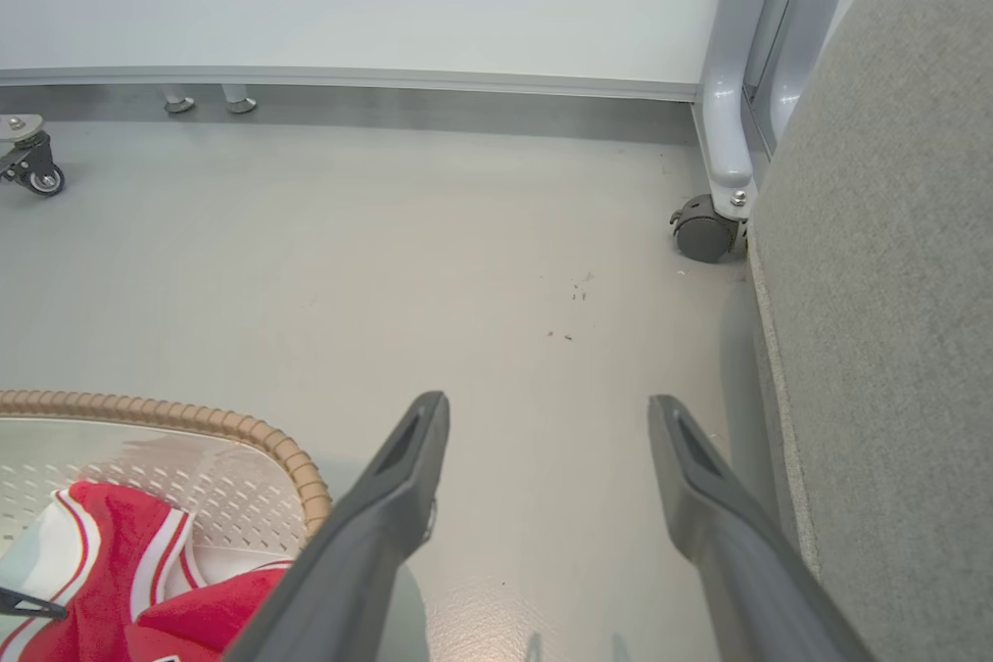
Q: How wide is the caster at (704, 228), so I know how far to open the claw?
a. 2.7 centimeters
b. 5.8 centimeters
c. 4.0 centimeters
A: b
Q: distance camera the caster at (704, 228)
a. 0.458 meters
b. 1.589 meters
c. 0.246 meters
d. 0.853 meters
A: a
